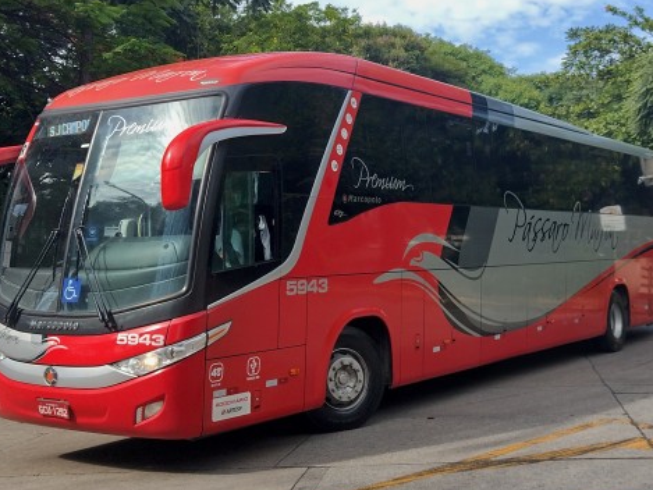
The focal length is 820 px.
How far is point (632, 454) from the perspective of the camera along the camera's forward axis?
21.7ft

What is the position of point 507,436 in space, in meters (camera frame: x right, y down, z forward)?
(1.66, 1.76, 7.56)

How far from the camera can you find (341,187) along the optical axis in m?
7.92

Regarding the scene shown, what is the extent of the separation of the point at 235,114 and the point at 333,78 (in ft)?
4.73

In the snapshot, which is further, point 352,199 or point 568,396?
point 568,396

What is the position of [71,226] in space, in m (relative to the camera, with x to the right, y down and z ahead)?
(-2.15, -0.16, 6.89)

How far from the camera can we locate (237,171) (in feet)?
22.5

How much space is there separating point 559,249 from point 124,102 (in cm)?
716

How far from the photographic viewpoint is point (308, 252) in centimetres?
750

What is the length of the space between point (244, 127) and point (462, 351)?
4399mm

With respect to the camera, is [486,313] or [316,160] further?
[486,313]

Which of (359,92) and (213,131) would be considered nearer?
(213,131)

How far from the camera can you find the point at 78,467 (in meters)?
7.28

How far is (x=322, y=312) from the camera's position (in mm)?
7597

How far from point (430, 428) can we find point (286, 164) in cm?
301

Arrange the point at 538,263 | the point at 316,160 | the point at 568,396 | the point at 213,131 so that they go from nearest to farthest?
the point at 213,131
the point at 316,160
the point at 568,396
the point at 538,263

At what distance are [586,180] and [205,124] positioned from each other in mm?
8477

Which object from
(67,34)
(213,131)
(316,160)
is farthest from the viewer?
(67,34)

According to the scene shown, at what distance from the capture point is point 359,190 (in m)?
8.16

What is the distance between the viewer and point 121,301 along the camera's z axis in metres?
6.50

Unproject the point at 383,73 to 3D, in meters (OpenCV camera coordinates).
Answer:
(0.60, -1.82, 8.65)

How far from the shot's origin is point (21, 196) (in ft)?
24.6

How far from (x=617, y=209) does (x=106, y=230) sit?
390 inches
